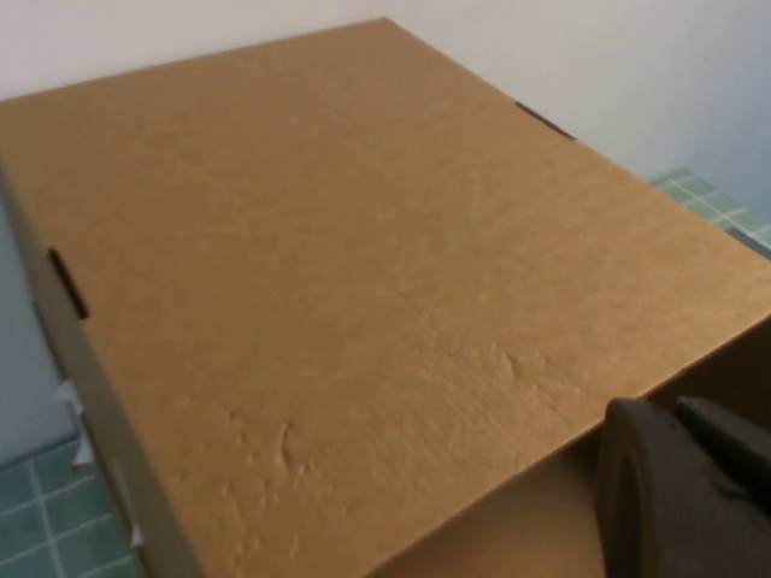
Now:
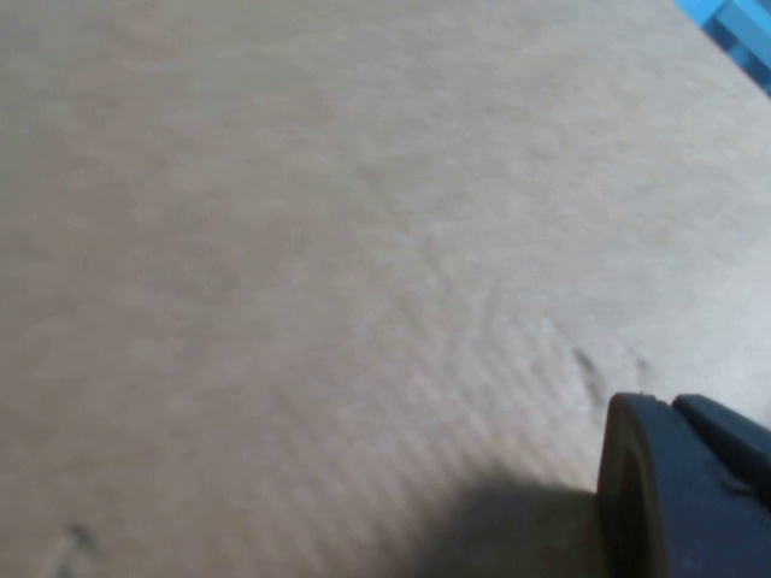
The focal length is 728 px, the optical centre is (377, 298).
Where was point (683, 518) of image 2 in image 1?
on the gripper
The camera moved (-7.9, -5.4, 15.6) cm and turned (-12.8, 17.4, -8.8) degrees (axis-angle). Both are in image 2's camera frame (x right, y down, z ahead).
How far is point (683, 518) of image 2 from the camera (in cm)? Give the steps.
Same point in image 1: it moves with the camera, so can't triangulate
Depth by eye ≈ 8.0 cm
